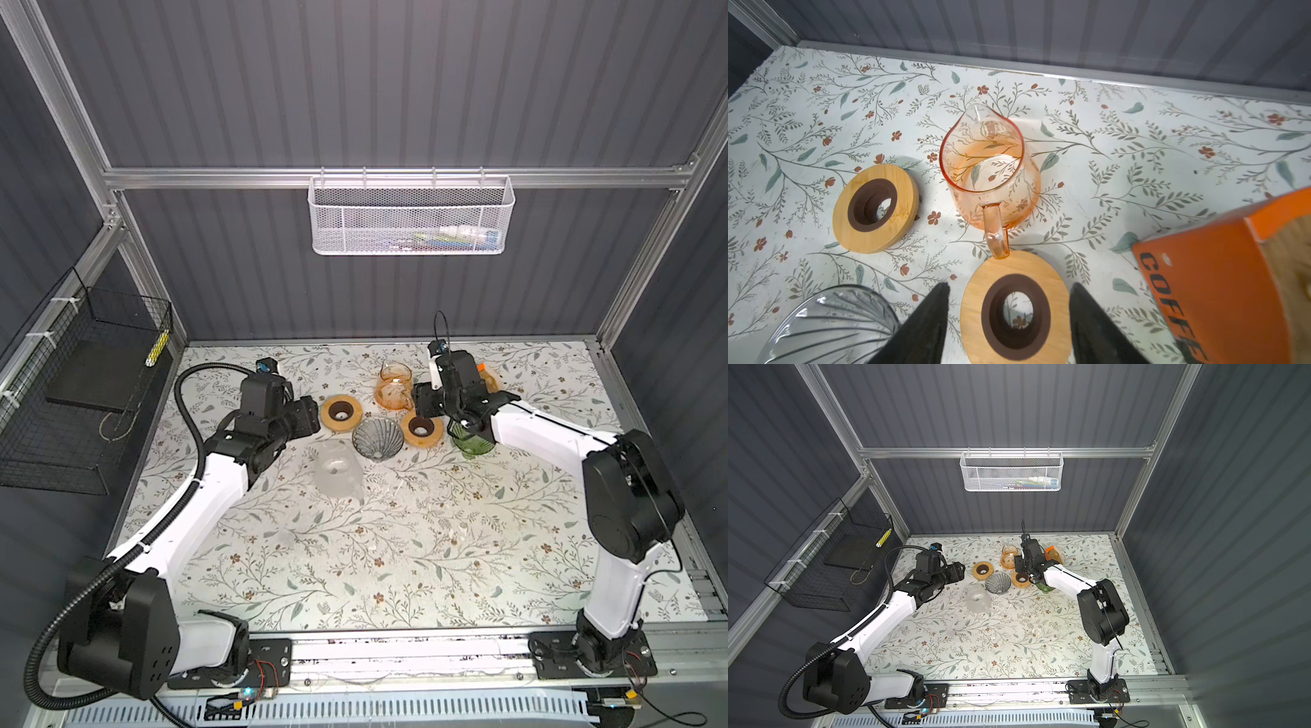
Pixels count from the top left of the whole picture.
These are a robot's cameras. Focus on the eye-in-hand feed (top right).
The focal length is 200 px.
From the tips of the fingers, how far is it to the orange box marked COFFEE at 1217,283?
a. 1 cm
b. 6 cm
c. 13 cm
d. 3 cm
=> c.
